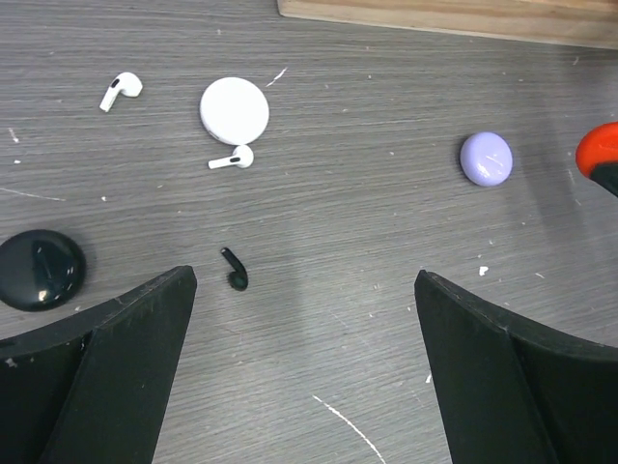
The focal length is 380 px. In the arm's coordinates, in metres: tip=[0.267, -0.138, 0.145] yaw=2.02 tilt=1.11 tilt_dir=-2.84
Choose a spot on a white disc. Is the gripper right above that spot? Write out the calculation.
White disc: at (235, 113)
Spot straight below the gripper: (251, 292)
Offset right in the image ≈ -0.020 m
Offset up in the image ≈ 0.124 m
Image right, in the arm's axes = (cos(yaw), sin(yaw)) = (cos(2.02), sin(2.02)) = (-0.434, 0.901)
Image up, in the arm's axes = (-sin(yaw), cos(yaw)) = (-0.901, -0.434)
Move = offset right * image right + offset up * image up = -0.020 * (-0.434, 0.901) + 0.124 * (-0.901, -0.434) = (-0.103, -0.072) m
Target = tip + move = (0.267, -0.138) + (-0.103, -0.072) = (0.164, -0.210) m
Distance to move = sqrt((-0.103)^2 + (-0.072)^2) = 0.126 m
Lined up (within 0.02 m)? 0.126 >= 0.02, so no
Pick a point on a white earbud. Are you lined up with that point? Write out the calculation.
White earbud: at (127, 84)
Spot straight below the gripper: (251, 292)
Offset right in the image ≈ -0.093 m
Offset up in the image ≈ 0.137 m
Image right, in the arm's axes = (cos(yaw), sin(yaw)) = (cos(2.02), sin(2.02)) = (-0.434, 0.901)
Image up, in the arm's axes = (-sin(yaw), cos(yaw)) = (-0.901, -0.434)
Move = offset right * image right + offset up * image up = -0.093 * (-0.434, 0.901) + 0.137 * (-0.901, -0.434) = (-0.083, -0.143) m
Target = tip + move = (0.267, -0.138) + (-0.083, -0.143) = (0.184, -0.281) m
Distance to move = sqrt((-0.083)^2 + (-0.143)^2) = 0.165 m
Lined up (within 0.02 m)? 0.165 >= 0.02, so no
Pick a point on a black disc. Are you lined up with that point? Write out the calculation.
Black disc: at (42, 261)
Spot straight below the gripper: (251, 292)
Offset right in the image ≈ -0.126 m
Offset up in the image ≈ 0.013 m
Image right, in the arm's axes = (cos(yaw), sin(yaw)) = (cos(2.02), sin(2.02)) = (-0.434, 0.901)
Image up, in the arm's axes = (-sin(yaw), cos(yaw)) = (-0.901, -0.434)
Move = offset right * image right + offset up * image up = -0.126 * (-0.434, 0.901) + 0.013 * (-0.901, -0.434) = (0.043, -0.119) m
Target = tip + move = (0.267, -0.138) + (0.043, -0.119) = (0.310, -0.257) m
Distance to move = sqrt(0.043^2 + (-0.119)^2) = 0.127 m
Lined up (within 0.02 m)? 0.127 >= 0.02, so no
